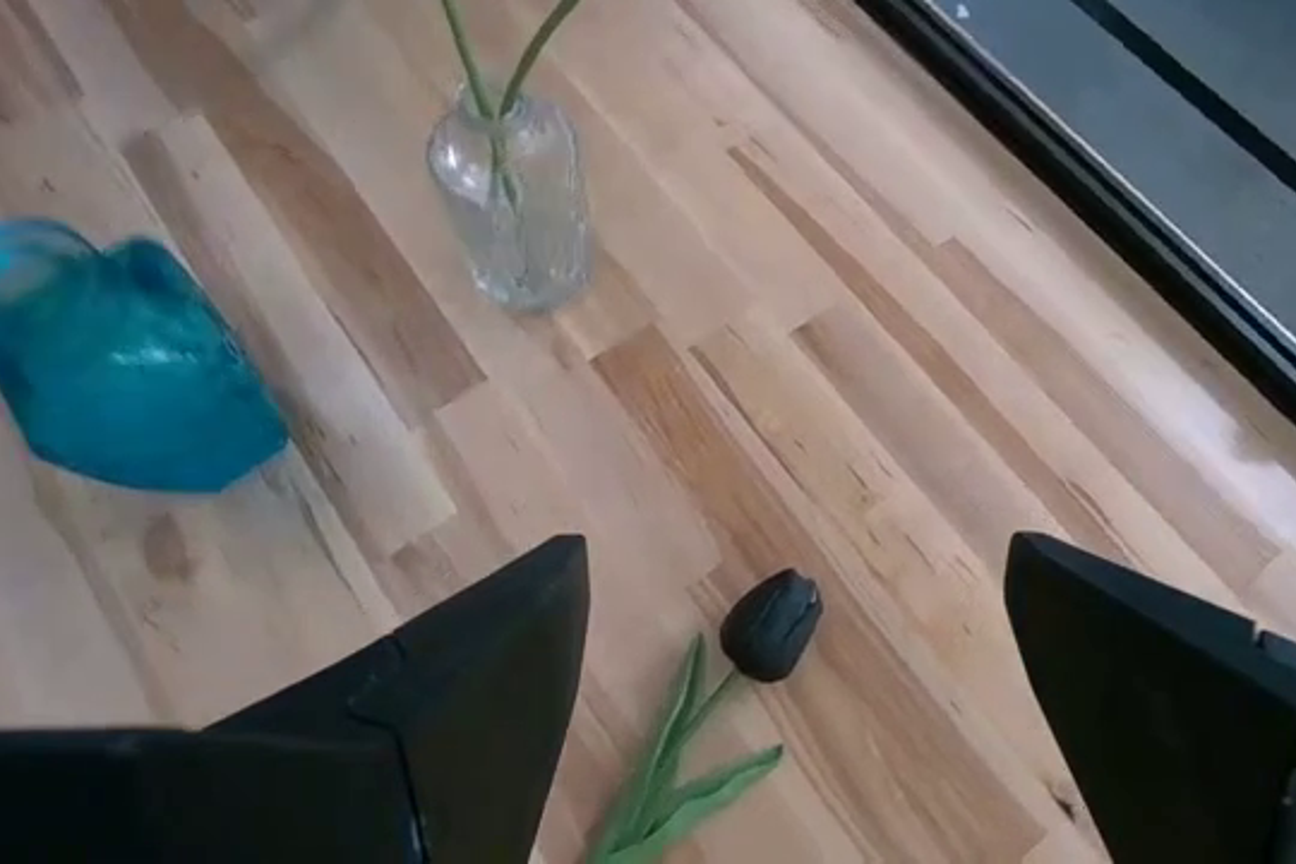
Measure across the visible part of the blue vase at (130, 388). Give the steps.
Physical size ≈ 12.3 cm
Edges: (9, 220), (204, 491)
Size in the image = √((204 − 9)² + (491 − 220)²) = 334 px
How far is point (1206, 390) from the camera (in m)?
0.406
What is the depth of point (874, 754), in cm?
32.8
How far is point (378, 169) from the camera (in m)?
0.418
